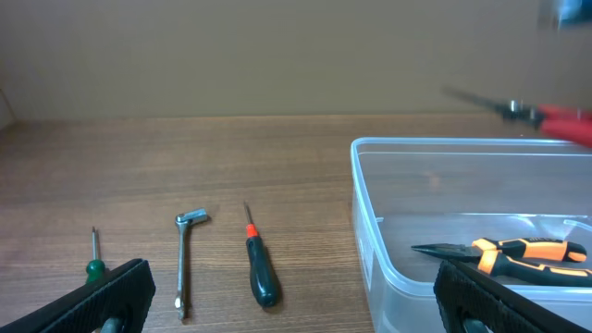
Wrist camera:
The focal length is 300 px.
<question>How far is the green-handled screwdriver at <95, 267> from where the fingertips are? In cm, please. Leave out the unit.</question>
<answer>27.5</answer>
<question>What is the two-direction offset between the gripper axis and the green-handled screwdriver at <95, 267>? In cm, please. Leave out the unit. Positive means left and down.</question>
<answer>(+19.2, +13.8)</answer>
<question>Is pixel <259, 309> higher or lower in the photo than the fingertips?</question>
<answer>lower</answer>
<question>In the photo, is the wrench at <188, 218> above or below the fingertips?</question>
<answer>above</answer>
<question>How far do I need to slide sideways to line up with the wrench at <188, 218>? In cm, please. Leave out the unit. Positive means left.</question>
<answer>+12.5</answer>
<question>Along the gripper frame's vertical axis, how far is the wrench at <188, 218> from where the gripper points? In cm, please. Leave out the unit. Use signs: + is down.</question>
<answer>+13.3</answer>
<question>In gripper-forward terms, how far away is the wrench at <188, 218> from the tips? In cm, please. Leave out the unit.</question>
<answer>21.4</answer>
